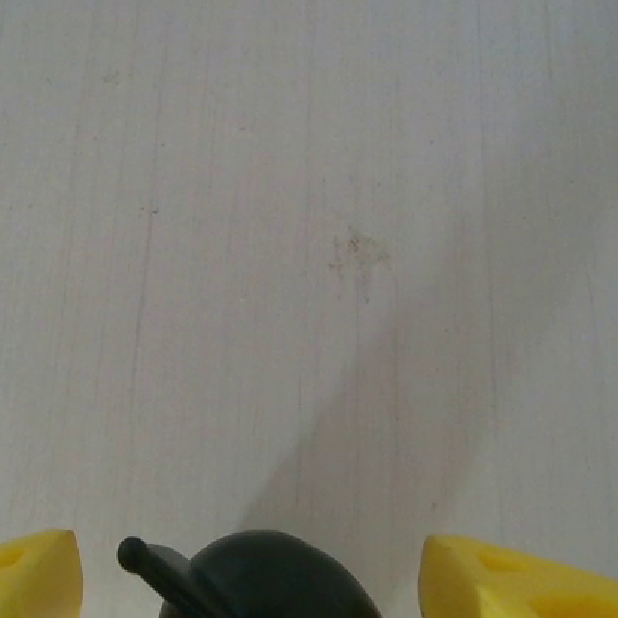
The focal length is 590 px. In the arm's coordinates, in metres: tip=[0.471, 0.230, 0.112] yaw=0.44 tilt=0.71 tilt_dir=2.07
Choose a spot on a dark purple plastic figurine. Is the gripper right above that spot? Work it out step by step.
Dark purple plastic figurine: at (268, 614)
Where the gripper would land: (250, 563)
Offset right in the picture ≈ 0.003 m
Offset up in the picture ≈ -0.005 m
Picture right, in the arm's axes = (cos(yaw), sin(yaw)) = (cos(0.44), sin(0.44)) = (0.905, 0.426)
Picture up, in the arm's axes = (-sin(yaw), cos(yaw)) = (-0.426, 0.905)
Move = offset right * picture right + offset up * picture up = 0.003 * (0.905, 0.426) + (-0.005) * (-0.426, 0.905) = (0.005, -0.003) m
New position = tip + move = (0.471, 0.230) + (0.005, -0.003) = (0.476, 0.227) m
Length of the move = sqrt(0.005^2 + (-0.003)^2) = 0.006 m
Lined up (within 0.02 m)? 0.006 < 0.02, so yes
